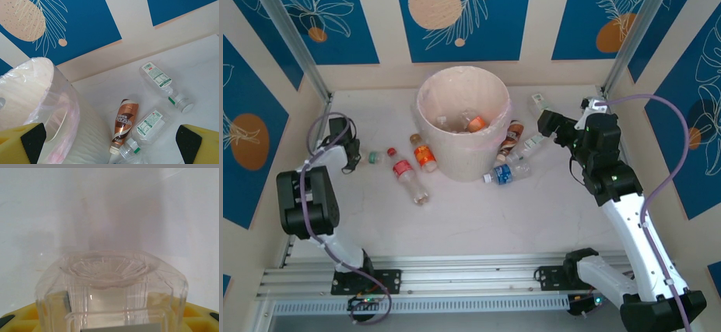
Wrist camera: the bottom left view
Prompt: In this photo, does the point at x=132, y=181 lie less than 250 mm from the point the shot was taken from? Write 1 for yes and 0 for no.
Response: 1

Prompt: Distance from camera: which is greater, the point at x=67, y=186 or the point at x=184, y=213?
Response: point at x=184, y=213

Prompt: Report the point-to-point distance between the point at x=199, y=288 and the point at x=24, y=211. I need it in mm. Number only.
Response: 284

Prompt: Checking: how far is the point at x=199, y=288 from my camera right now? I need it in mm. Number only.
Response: 238

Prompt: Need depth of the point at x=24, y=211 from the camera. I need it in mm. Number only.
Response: 113

